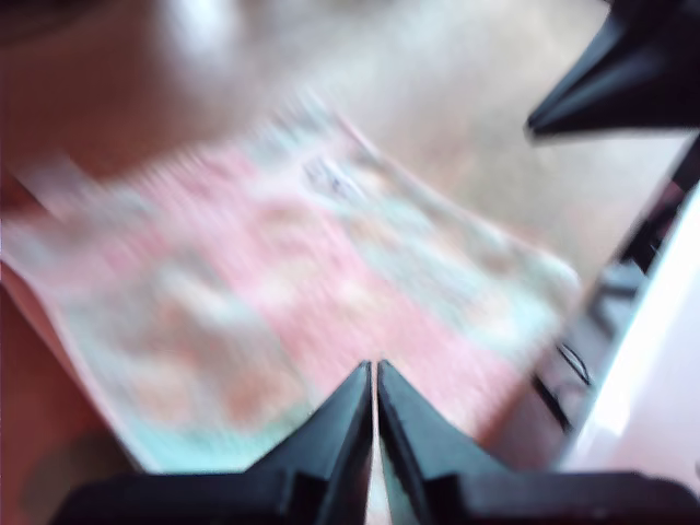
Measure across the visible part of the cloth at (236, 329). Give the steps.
Real span ≈ 26.1 cm
Edges: (85, 387), (497, 229)
Apparent span = √((497 - 85)² + (387 - 229)²) = 441 px
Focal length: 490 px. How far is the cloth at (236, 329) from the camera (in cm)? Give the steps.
Distance = focal length · real span / apparent span = 490 · 26.1 / 441 = 29.0 cm
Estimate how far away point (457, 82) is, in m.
0.444
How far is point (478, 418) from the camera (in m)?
0.254
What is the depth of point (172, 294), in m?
0.257
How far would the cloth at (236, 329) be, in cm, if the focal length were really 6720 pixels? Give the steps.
Distance = focal length · real span / apparent span = 6720 · 26.1 / 441 = 397.7 cm
